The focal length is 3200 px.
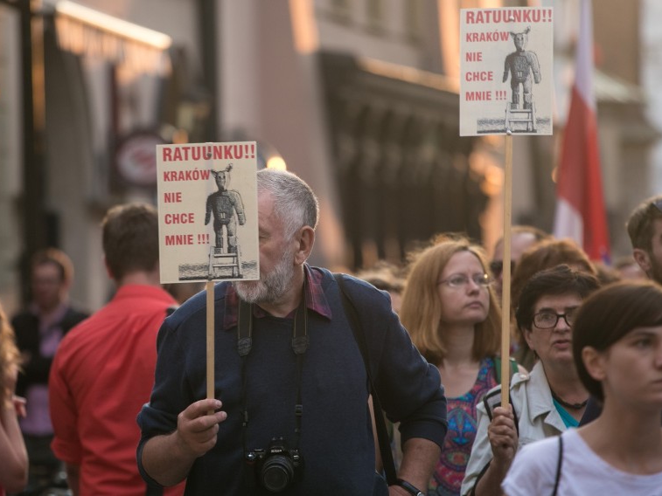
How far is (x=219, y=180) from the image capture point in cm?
984

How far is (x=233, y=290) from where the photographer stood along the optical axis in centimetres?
1024

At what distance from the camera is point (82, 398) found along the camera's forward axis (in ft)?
41.3

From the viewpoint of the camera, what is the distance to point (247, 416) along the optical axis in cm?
973

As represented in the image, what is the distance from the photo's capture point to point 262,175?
33.3ft

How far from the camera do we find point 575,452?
8.17 metres

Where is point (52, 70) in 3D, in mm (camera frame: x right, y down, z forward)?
(-3142, -2005, 36057)

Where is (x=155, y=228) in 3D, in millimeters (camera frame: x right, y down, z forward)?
(-709, -79, 12921)

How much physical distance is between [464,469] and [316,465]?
9.37ft

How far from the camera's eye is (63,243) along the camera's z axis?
36526 mm

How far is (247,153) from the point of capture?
32.1ft

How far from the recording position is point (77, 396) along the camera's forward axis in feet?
41.5

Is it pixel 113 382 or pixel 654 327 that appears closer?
pixel 654 327

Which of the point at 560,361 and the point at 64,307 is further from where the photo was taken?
the point at 64,307

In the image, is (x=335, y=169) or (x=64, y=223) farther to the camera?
(x=335, y=169)

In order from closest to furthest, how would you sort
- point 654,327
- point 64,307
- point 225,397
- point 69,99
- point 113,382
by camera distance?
point 654,327
point 225,397
point 113,382
point 64,307
point 69,99

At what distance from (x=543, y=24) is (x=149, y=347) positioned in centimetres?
251

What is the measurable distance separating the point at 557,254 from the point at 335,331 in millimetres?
3881

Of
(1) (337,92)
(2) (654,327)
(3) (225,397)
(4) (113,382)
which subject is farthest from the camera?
(1) (337,92)

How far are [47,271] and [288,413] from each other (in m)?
11.2

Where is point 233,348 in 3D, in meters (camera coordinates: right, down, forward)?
(-0.30, 0.31, 9.87)

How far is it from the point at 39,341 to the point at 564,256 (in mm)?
7453

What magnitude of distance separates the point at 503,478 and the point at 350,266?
143ft
